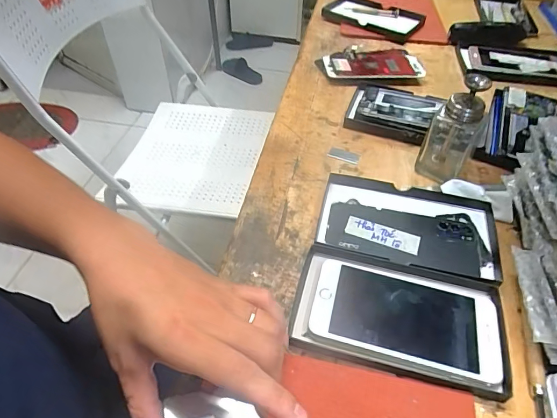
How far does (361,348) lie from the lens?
32.3cm

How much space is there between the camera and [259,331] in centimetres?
28.2

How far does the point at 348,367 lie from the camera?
31.7cm

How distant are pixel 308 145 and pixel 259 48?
63.82 inches

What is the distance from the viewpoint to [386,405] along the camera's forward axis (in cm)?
30.1

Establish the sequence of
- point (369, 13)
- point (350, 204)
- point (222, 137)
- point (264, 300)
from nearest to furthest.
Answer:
1. point (264, 300)
2. point (350, 204)
3. point (369, 13)
4. point (222, 137)

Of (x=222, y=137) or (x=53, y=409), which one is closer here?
(x=53, y=409)

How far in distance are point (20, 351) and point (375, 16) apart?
2.480ft

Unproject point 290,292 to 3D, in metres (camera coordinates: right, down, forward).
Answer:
(0.011, 0.076, 0.367)

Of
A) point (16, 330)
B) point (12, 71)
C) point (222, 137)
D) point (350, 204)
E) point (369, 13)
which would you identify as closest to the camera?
point (16, 330)

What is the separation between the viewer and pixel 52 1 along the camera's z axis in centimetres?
67.9

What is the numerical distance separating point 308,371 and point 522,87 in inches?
20.43

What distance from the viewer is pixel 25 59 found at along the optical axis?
61.2 cm

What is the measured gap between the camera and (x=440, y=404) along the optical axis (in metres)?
0.300

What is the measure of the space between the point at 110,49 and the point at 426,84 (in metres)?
1.262

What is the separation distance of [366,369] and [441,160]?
27.2 cm

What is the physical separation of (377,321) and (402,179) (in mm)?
194

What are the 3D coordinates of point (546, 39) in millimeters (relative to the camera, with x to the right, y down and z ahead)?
(462, -292, 653)

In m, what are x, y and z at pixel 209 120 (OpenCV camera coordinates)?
(-0.176, -0.229, 1.020)

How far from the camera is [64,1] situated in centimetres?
70.4

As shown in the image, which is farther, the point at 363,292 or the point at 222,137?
the point at 222,137

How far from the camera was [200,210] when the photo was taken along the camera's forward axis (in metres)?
0.821

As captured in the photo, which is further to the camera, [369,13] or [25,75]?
[369,13]
